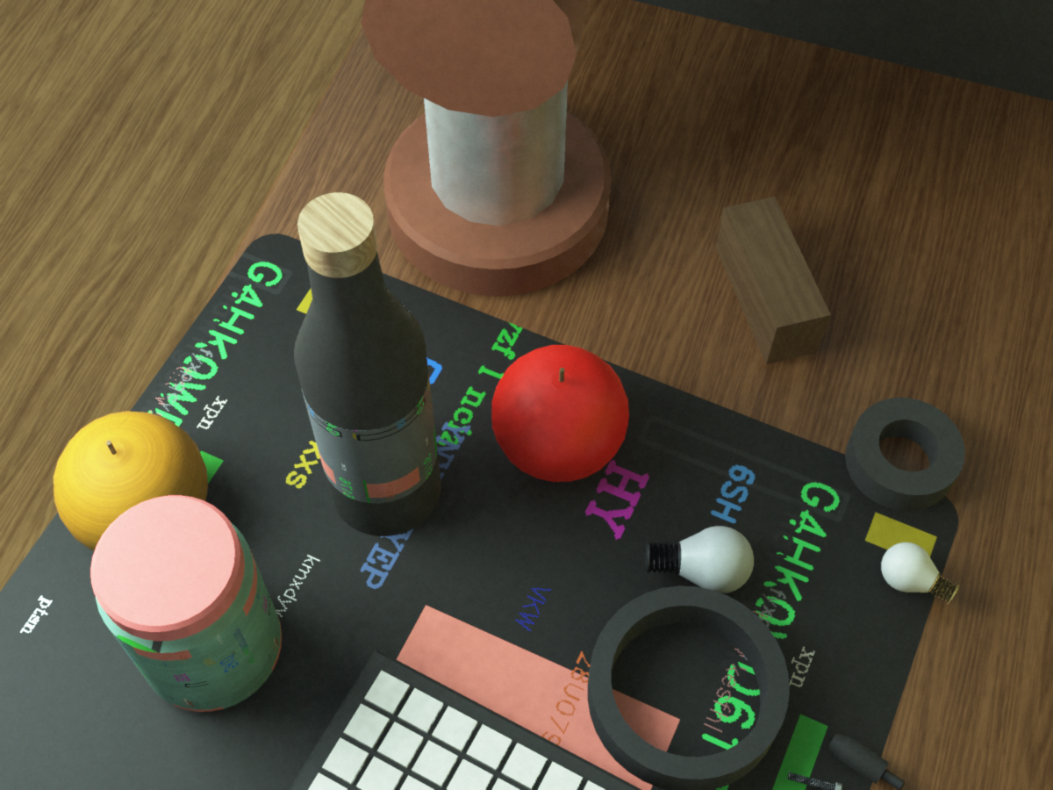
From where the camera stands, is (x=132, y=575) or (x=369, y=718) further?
(x=369, y=718)

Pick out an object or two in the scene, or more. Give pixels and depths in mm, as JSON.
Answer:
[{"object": "bolt", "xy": [814, 782], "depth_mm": 647}, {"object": "bulb", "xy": [914, 571], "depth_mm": 684}]

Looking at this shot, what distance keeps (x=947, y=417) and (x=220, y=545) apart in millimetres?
394

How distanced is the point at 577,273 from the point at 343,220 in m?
0.29

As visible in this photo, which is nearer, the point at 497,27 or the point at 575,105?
the point at 497,27

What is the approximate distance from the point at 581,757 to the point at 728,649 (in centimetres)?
9.7

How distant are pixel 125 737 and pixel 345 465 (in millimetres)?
173

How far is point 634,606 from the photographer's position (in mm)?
673

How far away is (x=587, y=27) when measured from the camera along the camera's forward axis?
912 millimetres

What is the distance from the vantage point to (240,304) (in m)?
0.80

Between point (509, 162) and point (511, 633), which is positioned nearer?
point (511, 633)

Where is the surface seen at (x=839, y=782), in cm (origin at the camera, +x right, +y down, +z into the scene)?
(15.1, 18.8, 65.2)

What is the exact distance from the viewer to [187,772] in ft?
2.15

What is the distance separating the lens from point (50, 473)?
1630 millimetres

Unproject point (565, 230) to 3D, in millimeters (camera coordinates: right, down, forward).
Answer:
(23, -95, 780)

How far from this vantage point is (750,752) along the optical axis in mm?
635

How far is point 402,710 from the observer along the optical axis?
0.65 metres

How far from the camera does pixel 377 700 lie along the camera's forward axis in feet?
2.15
